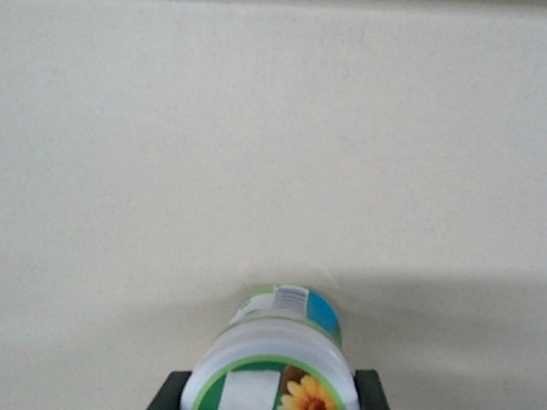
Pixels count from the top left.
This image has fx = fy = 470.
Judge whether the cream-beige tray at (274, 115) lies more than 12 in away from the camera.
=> no
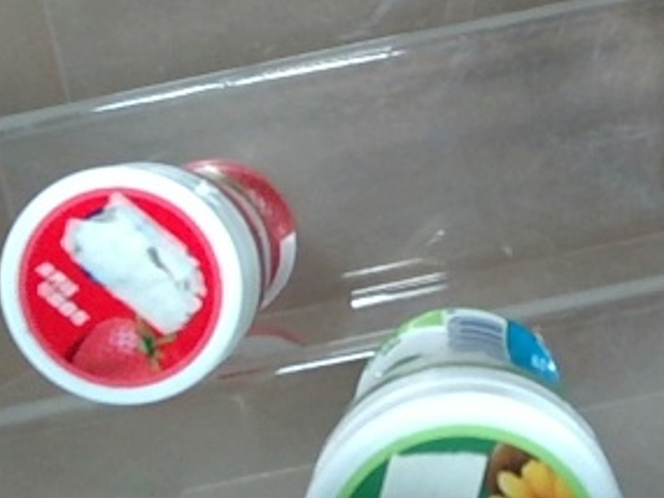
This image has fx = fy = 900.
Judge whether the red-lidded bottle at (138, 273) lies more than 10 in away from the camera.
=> no
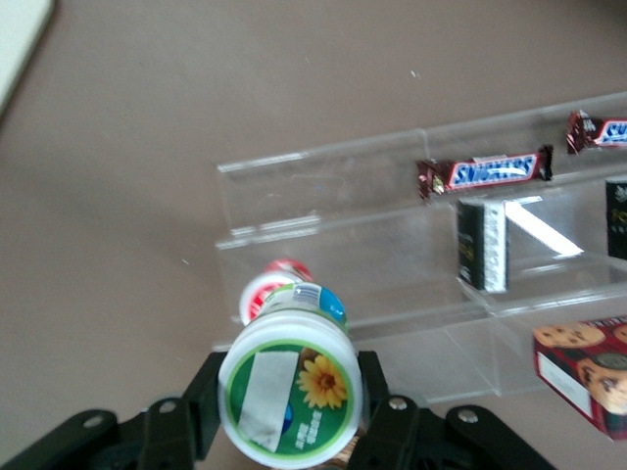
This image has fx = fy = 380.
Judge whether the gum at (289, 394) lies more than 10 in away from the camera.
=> no
